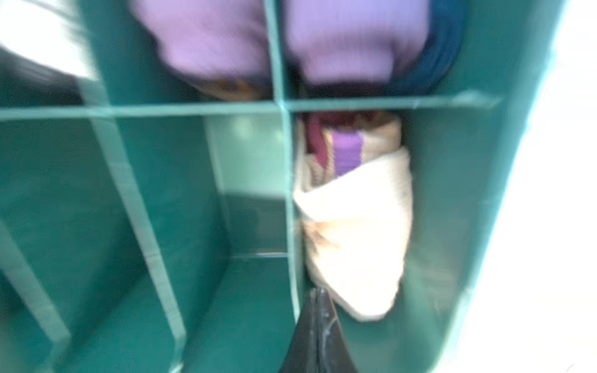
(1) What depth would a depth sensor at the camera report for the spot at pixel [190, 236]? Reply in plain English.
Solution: From the lens, the spot at pixel [190, 236] is about 11.1 cm away.
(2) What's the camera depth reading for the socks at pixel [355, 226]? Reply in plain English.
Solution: From where the picture was taken, the socks at pixel [355, 226] is about 9.2 cm away.
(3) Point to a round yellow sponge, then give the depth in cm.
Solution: I can't answer that: there isn't a round yellow sponge in the photo.
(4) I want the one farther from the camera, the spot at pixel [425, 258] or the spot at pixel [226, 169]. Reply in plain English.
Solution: Looking at the spot at pixel [425, 258] and the spot at pixel [226, 169], the one further back is the spot at pixel [226, 169].
